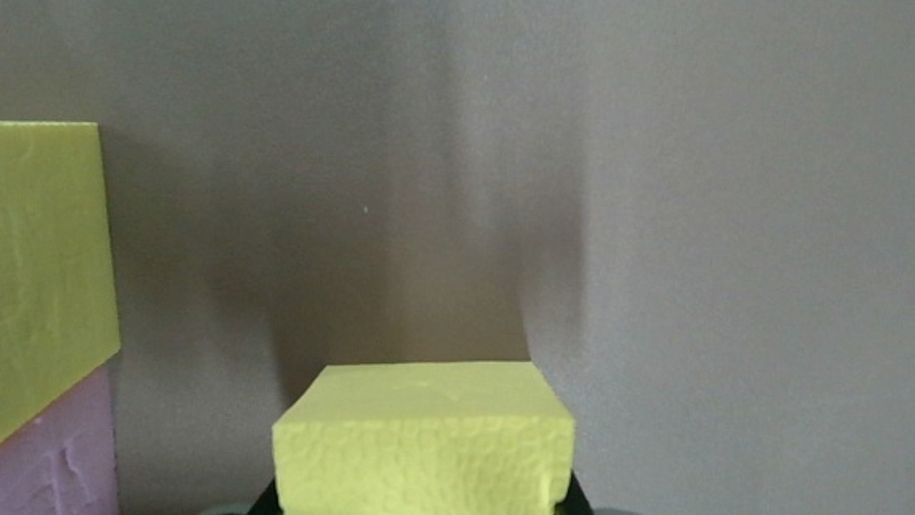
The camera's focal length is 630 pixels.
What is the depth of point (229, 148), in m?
0.165
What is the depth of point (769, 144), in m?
0.177
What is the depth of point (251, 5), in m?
0.158
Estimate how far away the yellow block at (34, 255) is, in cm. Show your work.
Real span: about 6.4 cm
Edge pixels: (34, 123), (34, 414)
Span in the image = 414 - 123 = 291 px
Depth = focal length * real span / span in the image = 630 * 6.4 / 291 = 13.9 cm
